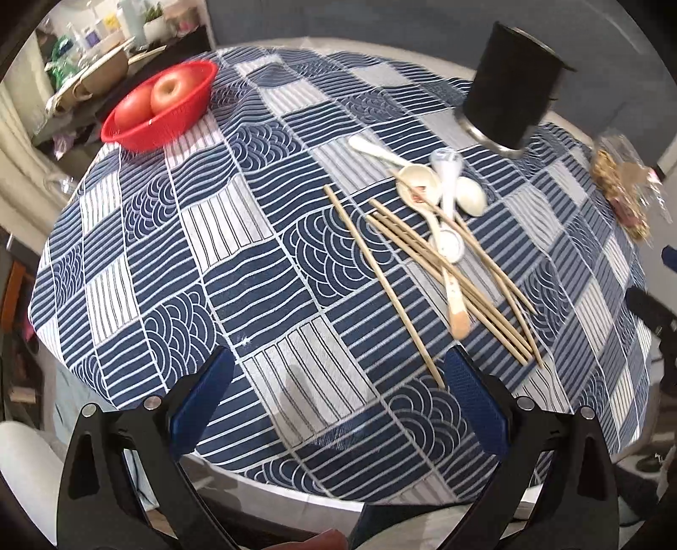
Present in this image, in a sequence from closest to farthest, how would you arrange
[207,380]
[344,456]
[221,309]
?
[207,380] < [344,456] < [221,309]

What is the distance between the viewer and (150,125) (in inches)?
7.64

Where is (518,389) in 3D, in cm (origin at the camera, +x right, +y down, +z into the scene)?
(15.5, 9.8, 16.9)

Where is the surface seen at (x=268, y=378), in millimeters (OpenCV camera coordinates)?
(-50, 73, 170)

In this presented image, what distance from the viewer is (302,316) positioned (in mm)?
187

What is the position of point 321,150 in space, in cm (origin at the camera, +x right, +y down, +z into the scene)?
(-1.6, -12.7, 24.3)

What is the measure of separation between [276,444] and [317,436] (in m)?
0.03

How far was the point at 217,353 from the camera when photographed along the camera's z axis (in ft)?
0.32

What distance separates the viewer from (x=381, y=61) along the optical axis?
0.33 metres

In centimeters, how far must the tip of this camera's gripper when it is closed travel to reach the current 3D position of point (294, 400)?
7.0

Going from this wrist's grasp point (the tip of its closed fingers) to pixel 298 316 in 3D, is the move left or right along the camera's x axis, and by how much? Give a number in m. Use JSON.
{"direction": "left", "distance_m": 0.028}

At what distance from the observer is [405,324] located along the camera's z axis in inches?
7.30

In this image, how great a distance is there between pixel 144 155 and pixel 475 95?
42.8 cm

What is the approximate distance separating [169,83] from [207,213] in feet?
0.62

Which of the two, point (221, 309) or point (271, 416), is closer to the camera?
point (271, 416)

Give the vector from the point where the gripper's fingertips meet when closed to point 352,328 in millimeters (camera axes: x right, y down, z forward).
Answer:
(11, 4, 55)

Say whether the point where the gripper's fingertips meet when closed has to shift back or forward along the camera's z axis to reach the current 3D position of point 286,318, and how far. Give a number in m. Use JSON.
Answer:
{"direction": "forward", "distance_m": 0.055}

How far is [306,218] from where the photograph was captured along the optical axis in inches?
8.49

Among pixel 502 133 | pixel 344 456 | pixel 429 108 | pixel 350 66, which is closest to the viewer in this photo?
pixel 344 456

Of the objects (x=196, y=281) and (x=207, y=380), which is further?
(x=196, y=281)

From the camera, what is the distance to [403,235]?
0.21m

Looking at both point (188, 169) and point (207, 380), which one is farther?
point (188, 169)

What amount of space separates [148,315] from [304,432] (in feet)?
0.53

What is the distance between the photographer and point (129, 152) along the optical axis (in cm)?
25.0

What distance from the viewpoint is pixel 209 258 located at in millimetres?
199

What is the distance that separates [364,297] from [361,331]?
25mm

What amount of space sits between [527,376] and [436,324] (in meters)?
0.11
